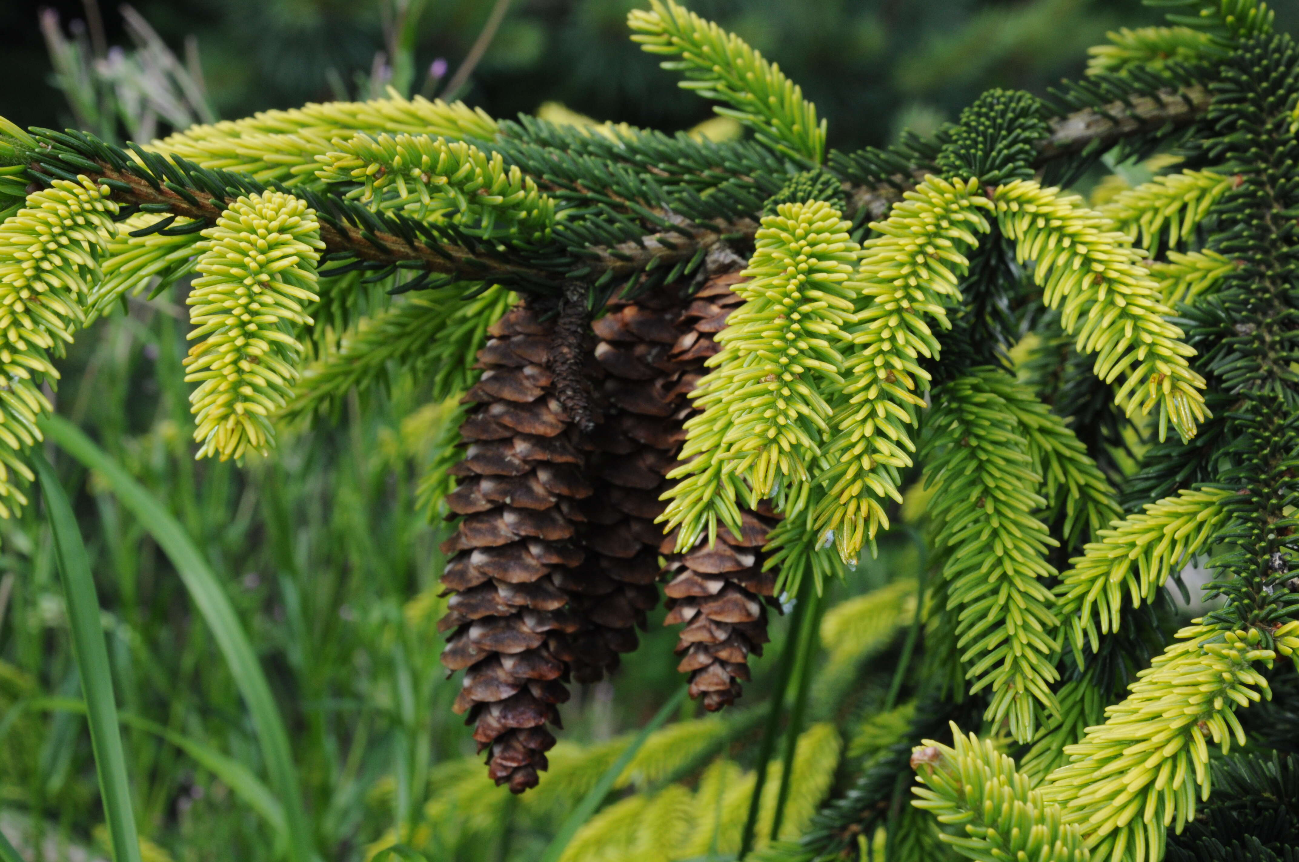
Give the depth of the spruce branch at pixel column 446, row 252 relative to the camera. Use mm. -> 241 millimetres
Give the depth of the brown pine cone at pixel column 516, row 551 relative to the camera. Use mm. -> 245 millimetres
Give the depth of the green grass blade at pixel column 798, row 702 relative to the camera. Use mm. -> 321 millimetres
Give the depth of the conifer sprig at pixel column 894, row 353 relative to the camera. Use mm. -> 217 millimetres
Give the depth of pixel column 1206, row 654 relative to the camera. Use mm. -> 205 millimetres
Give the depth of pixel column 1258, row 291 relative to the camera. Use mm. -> 245 millimetres
